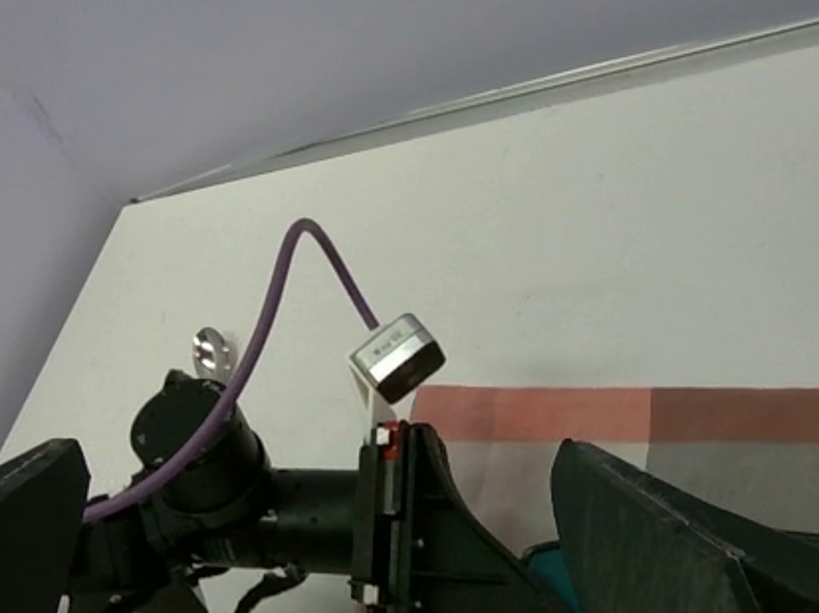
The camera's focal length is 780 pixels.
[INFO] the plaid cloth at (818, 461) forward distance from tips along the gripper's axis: 139 millimetres.
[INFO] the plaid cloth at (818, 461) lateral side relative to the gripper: Right.
